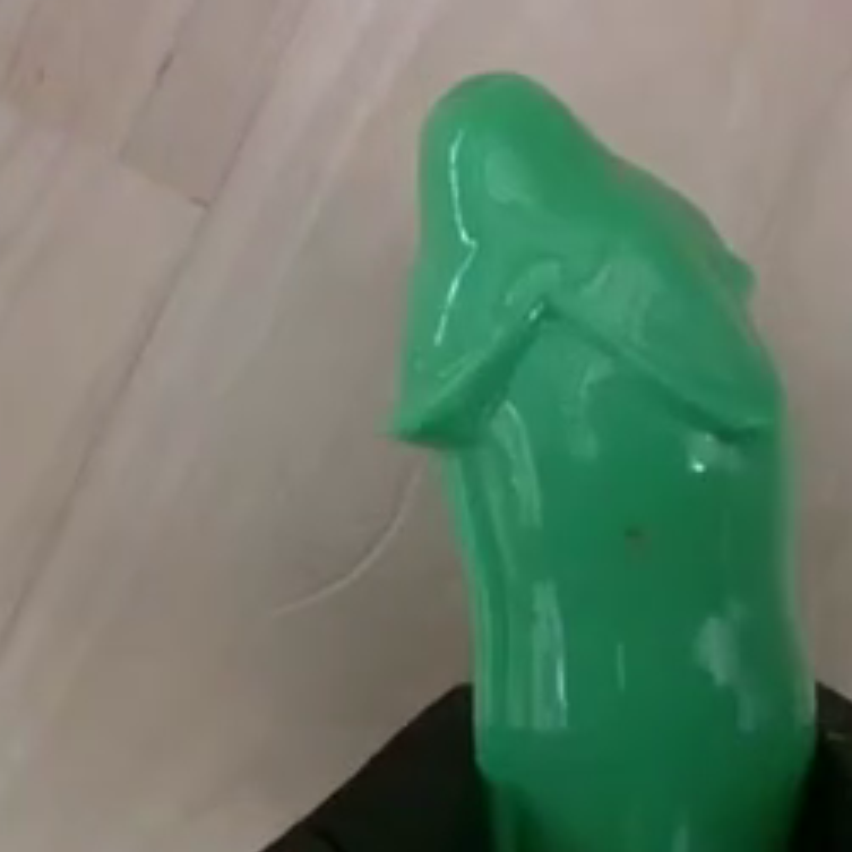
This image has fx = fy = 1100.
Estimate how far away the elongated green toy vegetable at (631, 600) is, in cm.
8.0
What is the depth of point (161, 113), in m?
0.094
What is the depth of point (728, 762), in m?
0.080
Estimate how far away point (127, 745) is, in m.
0.097
